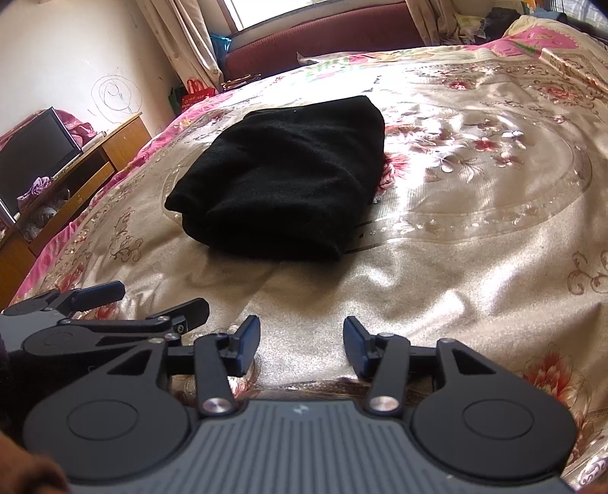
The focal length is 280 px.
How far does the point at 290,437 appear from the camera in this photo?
0.156 ft

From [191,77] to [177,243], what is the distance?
2301 millimetres

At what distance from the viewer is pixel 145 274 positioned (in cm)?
31.4

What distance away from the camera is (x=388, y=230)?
0.732ft

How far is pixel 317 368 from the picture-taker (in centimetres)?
16.1

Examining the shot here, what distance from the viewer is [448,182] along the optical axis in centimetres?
24.4

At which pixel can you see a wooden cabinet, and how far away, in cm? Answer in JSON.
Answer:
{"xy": [95, 160], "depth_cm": 114.8}

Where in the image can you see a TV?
[38, 152]

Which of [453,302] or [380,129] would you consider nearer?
[453,302]

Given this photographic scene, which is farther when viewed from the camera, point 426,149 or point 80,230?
point 80,230

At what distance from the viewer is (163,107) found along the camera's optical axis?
2047mm

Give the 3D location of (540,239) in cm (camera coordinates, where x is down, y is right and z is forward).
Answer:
(-1.4, 18.6, 16.1)

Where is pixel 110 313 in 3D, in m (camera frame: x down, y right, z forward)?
(0.064, -0.218, 0.267)

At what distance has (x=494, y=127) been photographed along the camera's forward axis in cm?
29.6

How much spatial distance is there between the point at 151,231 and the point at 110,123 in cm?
194.4

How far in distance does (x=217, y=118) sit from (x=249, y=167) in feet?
1.844

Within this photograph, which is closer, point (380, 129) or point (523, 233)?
point (523, 233)

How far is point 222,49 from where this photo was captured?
1813mm

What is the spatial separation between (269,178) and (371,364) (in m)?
0.212

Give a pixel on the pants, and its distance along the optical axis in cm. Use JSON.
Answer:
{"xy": [289, 179], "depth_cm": 25.0}
